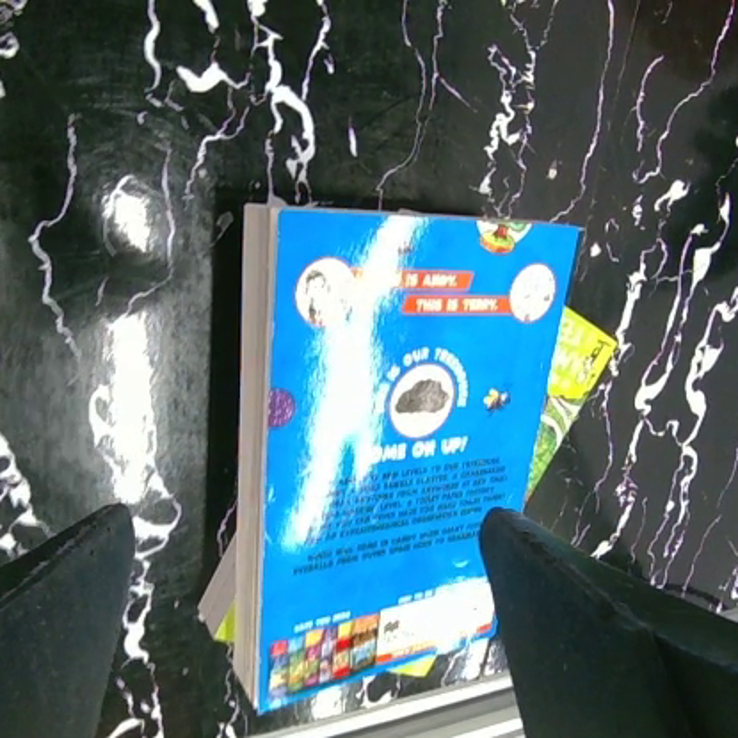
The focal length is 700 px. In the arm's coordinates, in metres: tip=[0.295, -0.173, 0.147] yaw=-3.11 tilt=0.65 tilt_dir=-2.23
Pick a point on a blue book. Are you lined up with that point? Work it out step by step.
Blue book: at (401, 329)
Spot straight below the gripper: (158, 358)
Error right in the image: about 0.077 m
Error up in the image: about 0.015 m
Image right, in the arm's axes = (cos(yaw), sin(yaw)) = (cos(-3.11), sin(-3.11)) = (-1.000, -0.032)
Image up, in the arm's axes = (-sin(yaw), cos(yaw)) = (0.032, -1.000)
Move = error right * image right + error up * image up = 0.077 * (-1.000, -0.032) + 0.015 * (0.032, -1.000) = (-0.077, -0.017) m
Goal = tip + move = (0.295, -0.173) + (-0.077, -0.017) = (0.218, -0.190) m
Length of the move = sqrt((-0.077)^2 + (-0.017)^2) = 0.079 m
Lined up (within 0.02 m)? 0.079 >= 0.02, so no
